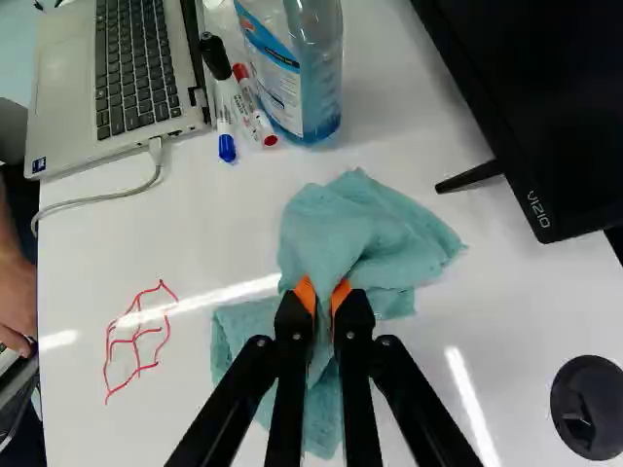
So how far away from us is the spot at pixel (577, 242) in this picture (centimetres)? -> 23.8 cm
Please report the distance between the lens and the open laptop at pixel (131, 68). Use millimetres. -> 289 mm
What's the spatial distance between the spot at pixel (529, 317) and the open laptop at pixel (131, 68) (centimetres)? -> 53.6 cm
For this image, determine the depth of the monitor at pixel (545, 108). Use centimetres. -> 16.7 cm
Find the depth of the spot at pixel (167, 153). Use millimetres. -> 274 mm
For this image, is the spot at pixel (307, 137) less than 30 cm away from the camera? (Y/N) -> Y
